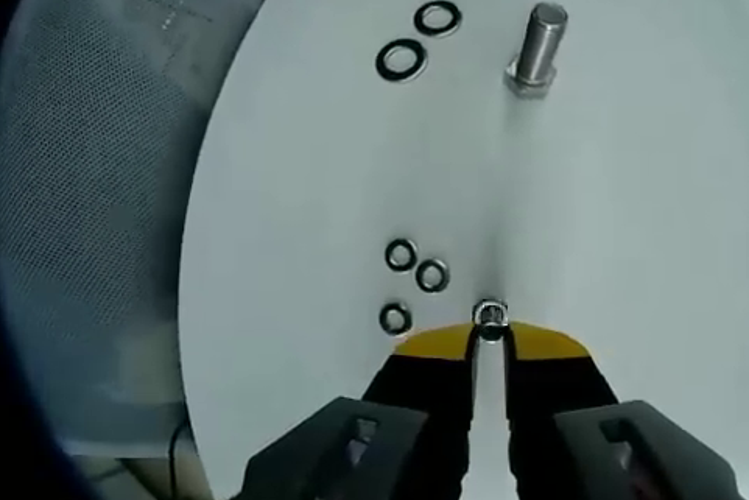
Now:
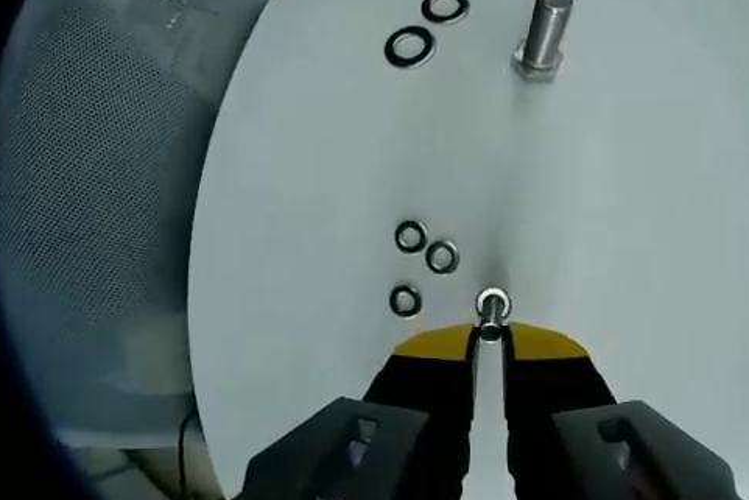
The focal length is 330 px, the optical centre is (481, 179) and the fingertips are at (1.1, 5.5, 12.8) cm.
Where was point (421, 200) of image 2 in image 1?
[413, 212]
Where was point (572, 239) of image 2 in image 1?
[566, 250]
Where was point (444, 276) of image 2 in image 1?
[434, 294]
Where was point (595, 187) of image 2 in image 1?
[588, 201]
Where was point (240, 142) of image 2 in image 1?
[231, 150]
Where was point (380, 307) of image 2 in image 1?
[371, 321]
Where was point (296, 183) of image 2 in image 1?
[287, 193]
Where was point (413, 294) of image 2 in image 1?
[403, 312]
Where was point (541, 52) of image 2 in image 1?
[534, 68]
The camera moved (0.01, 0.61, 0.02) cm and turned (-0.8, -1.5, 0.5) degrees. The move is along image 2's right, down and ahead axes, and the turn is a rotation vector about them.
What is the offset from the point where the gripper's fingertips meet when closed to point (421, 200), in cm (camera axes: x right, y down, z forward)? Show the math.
Match in image 1: (413, 212)
Lens distortion: small
With the camera's turn undone = (413, 212) rotated by (0.8, 1.5, -0.5) degrees = (422, 208)
Shift in y = 208 - 200 = 8 px, too small to triangulate
Estimated depth ≈ 18.9 cm
Right of the camera = (x - centre x) × depth / focal length = (421 - 481) × 18.9 / 330 = -3.4 cm
Down from the camera = (y - centre y) × depth / focal length = (200 - 179) × 18.9 / 330 = 1.2 cm
Offset = (right, down, depth) - fingertips = (-3.4, 1.2, 18.9) - (1.1, 5.5, 12.8) = (-4.5, -4.3, 6.1) cm
Between the fingers? no
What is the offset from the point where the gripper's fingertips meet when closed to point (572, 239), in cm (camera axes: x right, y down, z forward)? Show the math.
Match in image 1: (566, 250)
Lens distortion: too large to triangulate
Estimated depth ≈ 18.4 cm
Right of the camera ≈ 5.3 cm
Down from the camera ≈ 3.5 cm
Offset = (right, down, depth) - fingertips = (5.3, 3.5, 18.4) - (1.1, 5.5, 12.8) = (4.2, -2.0, 5.6) cm
Between the fingers? no
